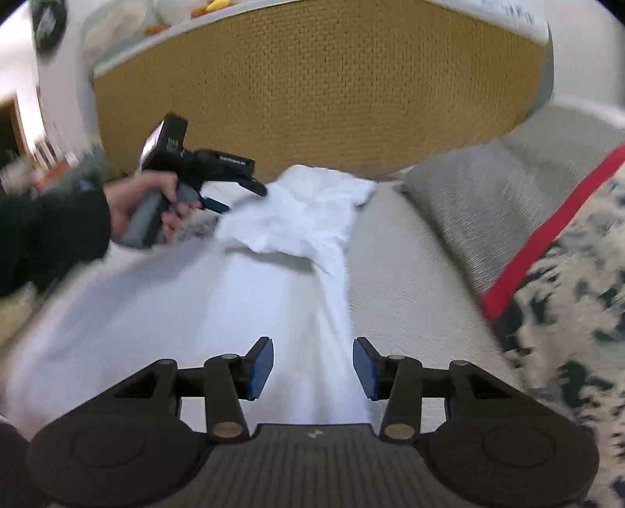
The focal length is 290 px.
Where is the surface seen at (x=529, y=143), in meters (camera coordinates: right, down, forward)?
(0.352, -0.220, 0.348)

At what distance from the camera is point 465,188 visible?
0.368 metres

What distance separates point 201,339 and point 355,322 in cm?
15.8

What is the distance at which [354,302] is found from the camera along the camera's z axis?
0.300m

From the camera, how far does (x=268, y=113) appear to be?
1.812 ft

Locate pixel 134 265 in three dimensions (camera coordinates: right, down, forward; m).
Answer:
(-0.293, -0.016, 0.404)

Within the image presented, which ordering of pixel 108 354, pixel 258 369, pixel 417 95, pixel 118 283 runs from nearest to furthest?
pixel 258 369 → pixel 108 354 → pixel 118 283 → pixel 417 95

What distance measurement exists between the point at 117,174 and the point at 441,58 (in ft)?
2.783

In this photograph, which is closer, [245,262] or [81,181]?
[245,262]

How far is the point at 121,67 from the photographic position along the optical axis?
18.55 inches

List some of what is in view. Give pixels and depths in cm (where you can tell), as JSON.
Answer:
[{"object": "shirt", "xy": [203, 297], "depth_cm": 33.1}, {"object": "red band", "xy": [547, 231]}]

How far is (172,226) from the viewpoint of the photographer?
0.297 m

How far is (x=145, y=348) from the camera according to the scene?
0.274m

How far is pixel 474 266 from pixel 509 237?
0.059 m

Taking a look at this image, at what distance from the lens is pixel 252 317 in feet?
0.980

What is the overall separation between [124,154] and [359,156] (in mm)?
630

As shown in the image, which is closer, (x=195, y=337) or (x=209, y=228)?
(x=195, y=337)

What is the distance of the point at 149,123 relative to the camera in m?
0.570
